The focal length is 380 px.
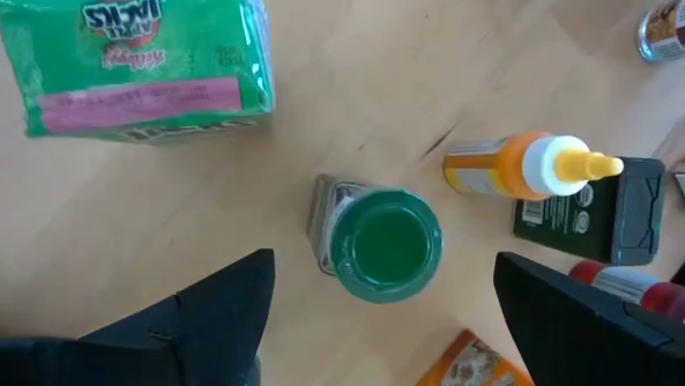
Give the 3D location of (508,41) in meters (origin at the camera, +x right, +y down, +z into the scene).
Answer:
(0.116, -0.106, 0.259)

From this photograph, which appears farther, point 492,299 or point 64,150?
point 492,299

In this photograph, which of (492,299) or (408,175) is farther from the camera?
(492,299)

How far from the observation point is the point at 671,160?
0.293 m

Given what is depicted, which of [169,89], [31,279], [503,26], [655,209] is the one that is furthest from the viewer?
[503,26]

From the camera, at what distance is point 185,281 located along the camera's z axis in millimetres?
232

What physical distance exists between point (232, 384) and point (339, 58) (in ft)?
0.671

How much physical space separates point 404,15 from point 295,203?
0.464 feet

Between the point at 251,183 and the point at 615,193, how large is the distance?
0.672 feet

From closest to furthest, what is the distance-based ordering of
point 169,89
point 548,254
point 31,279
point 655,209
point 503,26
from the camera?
point 169,89, point 655,209, point 31,279, point 503,26, point 548,254

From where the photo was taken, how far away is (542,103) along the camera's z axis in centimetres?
26.9

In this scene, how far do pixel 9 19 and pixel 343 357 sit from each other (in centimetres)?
24.0

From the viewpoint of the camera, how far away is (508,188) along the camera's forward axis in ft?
0.637

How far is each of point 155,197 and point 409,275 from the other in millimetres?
165

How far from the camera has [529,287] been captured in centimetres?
8.6

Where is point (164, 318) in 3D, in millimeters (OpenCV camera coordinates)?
(-31, 22, 65)

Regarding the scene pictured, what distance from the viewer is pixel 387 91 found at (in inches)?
9.71

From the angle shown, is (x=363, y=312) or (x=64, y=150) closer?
(x=64, y=150)

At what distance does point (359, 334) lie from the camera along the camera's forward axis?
257 millimetres

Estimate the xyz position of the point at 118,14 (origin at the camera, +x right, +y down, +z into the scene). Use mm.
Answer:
(-60, -48, 102)

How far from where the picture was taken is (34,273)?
21.6 cm

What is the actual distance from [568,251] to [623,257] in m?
0.030

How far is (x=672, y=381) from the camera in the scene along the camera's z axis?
0.052 metres
